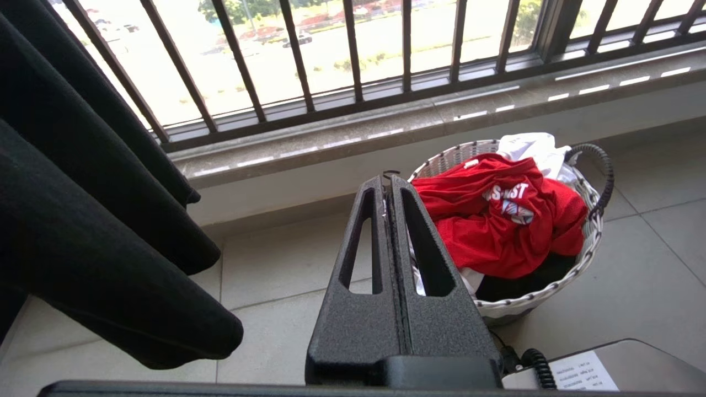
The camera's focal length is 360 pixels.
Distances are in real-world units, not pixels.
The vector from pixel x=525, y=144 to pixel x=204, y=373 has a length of 914 mm.
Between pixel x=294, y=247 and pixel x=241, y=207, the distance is 192 mm.
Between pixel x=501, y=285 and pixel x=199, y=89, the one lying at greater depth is pixel x=199, y=89.
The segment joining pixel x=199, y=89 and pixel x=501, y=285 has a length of 789 mm.
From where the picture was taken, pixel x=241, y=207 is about 1023 mm away.
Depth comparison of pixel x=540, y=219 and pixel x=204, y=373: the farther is pixel x=204, y=373.
